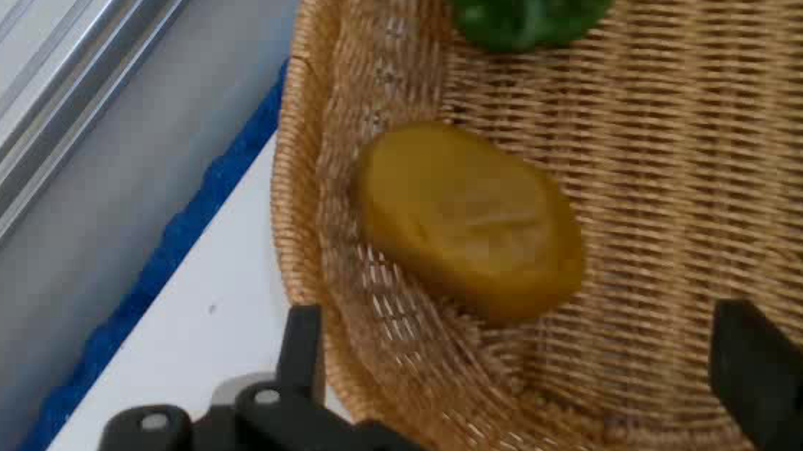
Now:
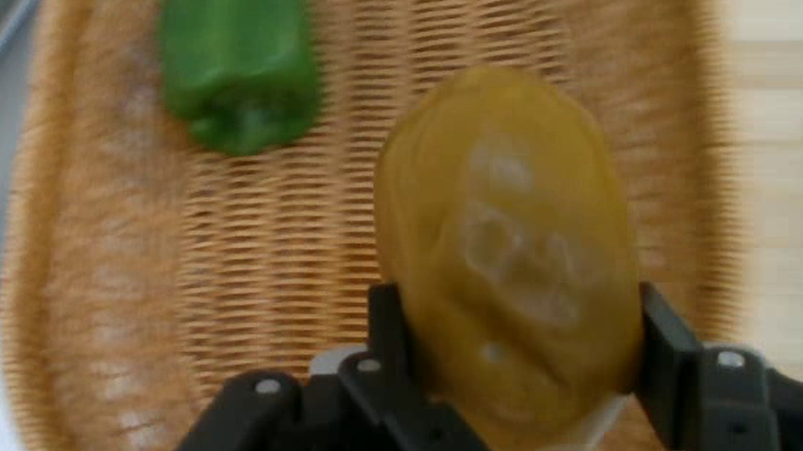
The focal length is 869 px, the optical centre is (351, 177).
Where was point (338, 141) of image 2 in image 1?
[616, 47]
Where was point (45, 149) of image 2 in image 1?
[323, 18]
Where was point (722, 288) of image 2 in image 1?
out of view
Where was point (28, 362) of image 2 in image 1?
[301, 231]
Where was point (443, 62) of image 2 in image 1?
out of view
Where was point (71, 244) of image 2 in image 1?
[335, 122]
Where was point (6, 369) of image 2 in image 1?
[282, 235]
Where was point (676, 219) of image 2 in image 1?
out of view
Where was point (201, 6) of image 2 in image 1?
out of view
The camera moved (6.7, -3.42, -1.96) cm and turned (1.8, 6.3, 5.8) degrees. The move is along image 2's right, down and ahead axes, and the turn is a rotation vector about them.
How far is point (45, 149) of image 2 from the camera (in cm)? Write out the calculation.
Match in image 1: (323, 18)
Lens distortion: small
With the camera's turn undone = (323, 18) rotated by (-1.8, -6.3, -5.8) degrees = (212, 53)
Parallax in x = 212 - 45 = 167 px
Pixels from centre = 212 - 351 = -139 px
Depth = (focal length * move right - pixels from centre * move ahead) / parallax = (869 * 6.7 - (-139) * (-1.96)) / 167 = (5822.3 - 272.44) / 167 = 5549.86 / 167 = 33.2 cm
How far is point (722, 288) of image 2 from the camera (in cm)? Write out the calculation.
Match in image 1: out of view, so can't triangulate
Depth: about 29.7 cm
